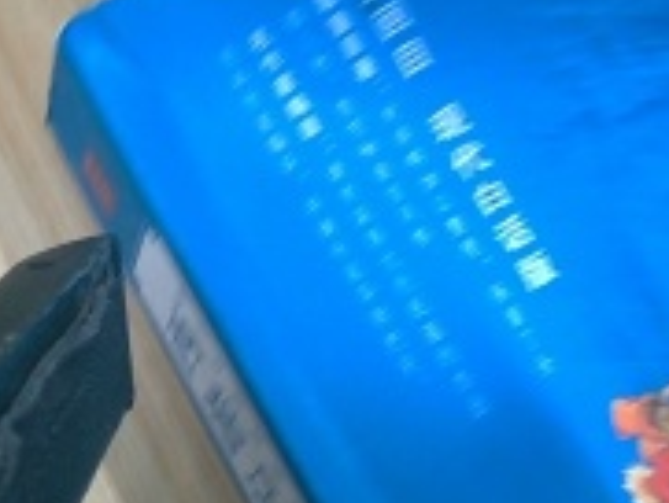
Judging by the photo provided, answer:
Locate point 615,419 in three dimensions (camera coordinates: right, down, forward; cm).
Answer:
(4.0, 2.4, 11.5)

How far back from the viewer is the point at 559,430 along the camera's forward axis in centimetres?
11.5

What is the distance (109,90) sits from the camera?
125 mm

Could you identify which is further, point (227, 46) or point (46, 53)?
point (46, 53)

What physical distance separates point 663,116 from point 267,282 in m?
0.063

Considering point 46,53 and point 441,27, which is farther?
point 46,53

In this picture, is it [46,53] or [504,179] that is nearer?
[504,179]

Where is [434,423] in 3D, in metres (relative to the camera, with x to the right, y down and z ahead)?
(0.014, 0.025, 0.116)

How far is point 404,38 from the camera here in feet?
0.394

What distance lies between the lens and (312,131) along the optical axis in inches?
4.77

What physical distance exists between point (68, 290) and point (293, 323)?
1.74 inches

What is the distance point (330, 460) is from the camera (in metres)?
0.116

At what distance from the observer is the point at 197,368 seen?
132 mm

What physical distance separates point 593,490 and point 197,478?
66 mm

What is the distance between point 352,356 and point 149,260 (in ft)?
0.125

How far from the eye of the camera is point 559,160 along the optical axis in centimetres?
11.7

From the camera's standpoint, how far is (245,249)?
0.121 m

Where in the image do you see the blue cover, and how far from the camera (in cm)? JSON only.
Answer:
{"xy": [467, 146], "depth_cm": 11.9}
